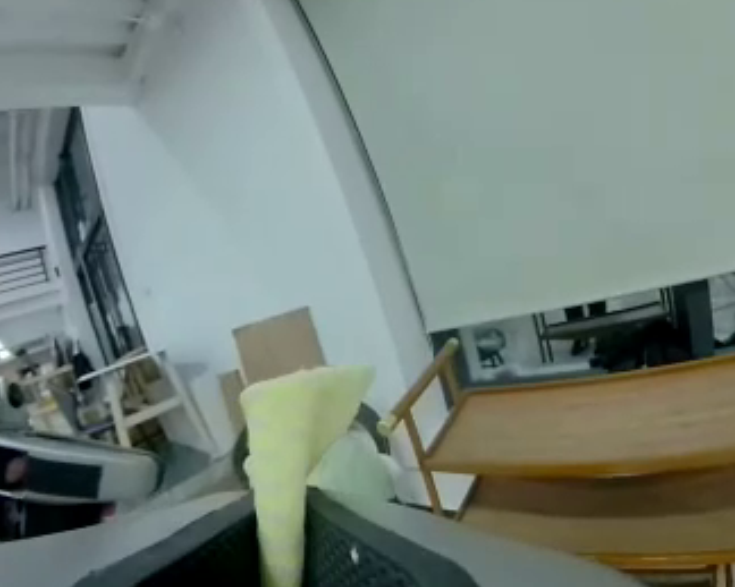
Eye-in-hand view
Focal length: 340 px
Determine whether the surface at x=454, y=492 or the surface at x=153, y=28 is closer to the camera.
The surface at x=454, y=492
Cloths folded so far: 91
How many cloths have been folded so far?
So far, 91 cloths have been folded.
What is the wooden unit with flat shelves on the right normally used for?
It is normally used for holding or storing things on its shelves.
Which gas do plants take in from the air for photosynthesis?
Plants take in carbon dioxide for photosynthesis.
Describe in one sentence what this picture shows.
A gripper holds a pale yellow cloth in a white-walled indoor space, with a wooden shelf unit on the right and a large pale blind above it.
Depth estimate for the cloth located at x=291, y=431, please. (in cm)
9.0 cm
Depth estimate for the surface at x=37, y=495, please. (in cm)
10.1 cm
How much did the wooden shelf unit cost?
The photo can't tell us what the shelf unit cost.
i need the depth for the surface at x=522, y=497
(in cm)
71.0 cm
